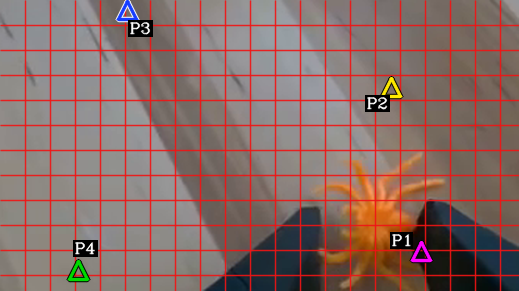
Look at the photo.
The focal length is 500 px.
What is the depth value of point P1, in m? 0.104
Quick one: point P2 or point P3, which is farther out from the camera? point P3
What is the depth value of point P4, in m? 0.126
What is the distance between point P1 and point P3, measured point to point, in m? 0.094
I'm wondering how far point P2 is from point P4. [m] 0.086
